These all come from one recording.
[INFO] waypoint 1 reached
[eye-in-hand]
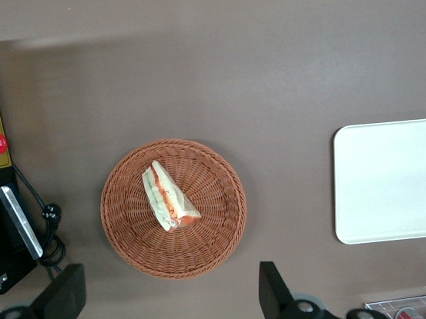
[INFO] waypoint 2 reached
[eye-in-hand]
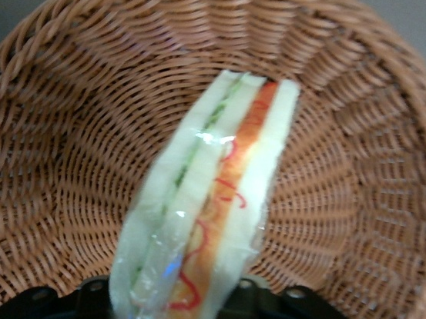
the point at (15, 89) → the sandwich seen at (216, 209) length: 12.9 cm
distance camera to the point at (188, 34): 17.9 cm
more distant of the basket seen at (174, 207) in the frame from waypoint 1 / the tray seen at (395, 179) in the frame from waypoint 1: the tray
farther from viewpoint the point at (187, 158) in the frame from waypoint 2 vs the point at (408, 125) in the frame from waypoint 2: the point at (408, 125) in the frame from waypoint 2
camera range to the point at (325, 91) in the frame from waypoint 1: 62.3 cm
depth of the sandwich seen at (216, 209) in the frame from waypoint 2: 13.3 cm
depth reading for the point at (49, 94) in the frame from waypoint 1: 61.4 cm
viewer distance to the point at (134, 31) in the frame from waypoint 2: 17.2 cm
